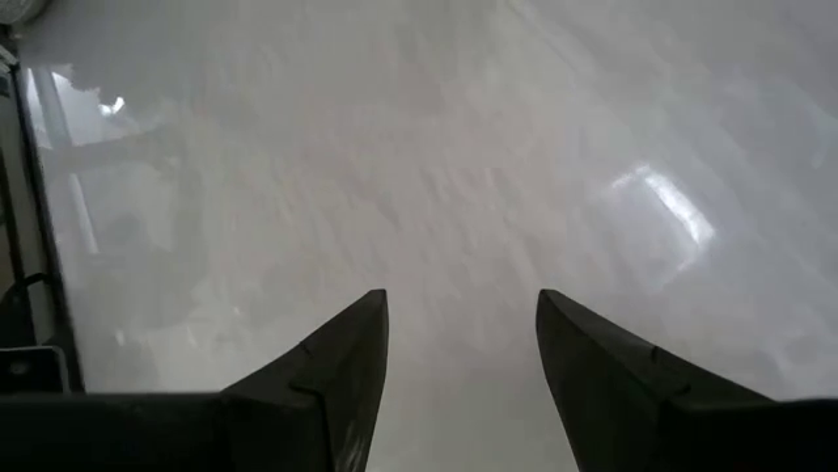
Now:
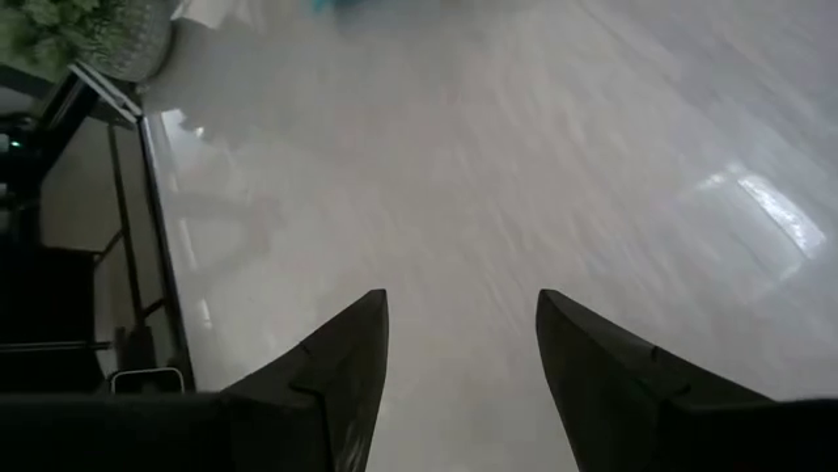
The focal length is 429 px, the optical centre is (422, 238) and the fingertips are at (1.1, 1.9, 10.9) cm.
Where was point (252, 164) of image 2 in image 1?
[162, 134]
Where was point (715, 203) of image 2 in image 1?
[625, 200]
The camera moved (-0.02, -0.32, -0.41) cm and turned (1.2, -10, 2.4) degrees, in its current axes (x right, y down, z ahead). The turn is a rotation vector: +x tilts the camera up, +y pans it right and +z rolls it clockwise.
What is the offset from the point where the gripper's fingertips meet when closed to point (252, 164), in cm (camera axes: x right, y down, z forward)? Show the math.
Match in image 1: (162, 134)
Lens distortion: small
With the camera's turn undone = (162, 134) rotated by (-1.2, 10, -2.4) degrees = (253, 160)
Disparity in y = 160 - 164 = -4 px, too small to triangulate
Estimated depth: about 31.7 cm
Right of the camera = (x - centre x) * depth / focal length = (252 - 422) * 31.7 / 429 = -12.6 cm
Down from the camera = (y - centre y) * depth / focal length = (164 - 238) * 31.7 / 429 = -5.5 cm
From the fingertips = (right, down, depth) - fingertips = (-12.6, -5.5, 31.7) - (1.1, 1.9, 10.9) = (-13.7, -7.4, 20.8) cm
Between the fingers? no
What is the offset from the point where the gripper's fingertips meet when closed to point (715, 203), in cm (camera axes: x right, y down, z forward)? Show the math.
Match in image 1: (625, 200)
Lens distortion: small
With the camera's turn undone = (625, 200) rotated by (-1.2, 10, -2.4) degrees = (724, 194)
Disparity in x = 724 - 715 = 9 px, too small to triangulate
Estimated depth: about 15.7 cm
Right of the camera = (x - centre x) * depth / focal length = (715 - 422) * 15.7 / 429 = 10.7 cm
Down from the camera = (y - centre y) * depth / focal length = (203 - 238) * 15.7 / 429 = -1.3 cm
From the fingertips = (right, down, depth) - fingertips = (10.7, -1.3, 15.7) - (1.1, 1.9, 10.9) = (9.6, -3.2, 4.8) cm
Between the fingers? no
